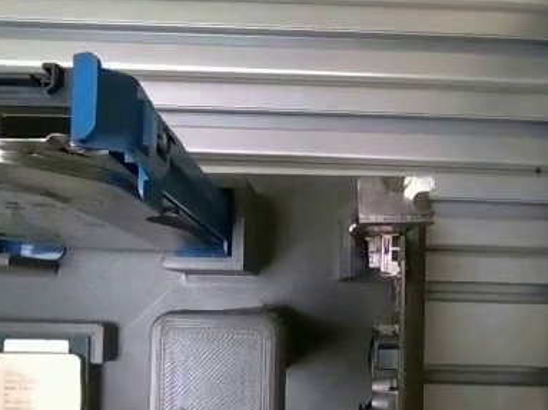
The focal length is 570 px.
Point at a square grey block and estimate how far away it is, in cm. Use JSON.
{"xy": [218, 376], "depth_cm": 12.0}
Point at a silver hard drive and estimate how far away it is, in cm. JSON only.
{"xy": [9, 180], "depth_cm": 13.0}
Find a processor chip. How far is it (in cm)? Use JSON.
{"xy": [33, 397], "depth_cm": 24.3}
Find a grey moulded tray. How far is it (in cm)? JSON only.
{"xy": [309, 269], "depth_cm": 26.2}
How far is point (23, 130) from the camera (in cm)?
11.1
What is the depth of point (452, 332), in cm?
26.9
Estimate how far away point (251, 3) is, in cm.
27.1
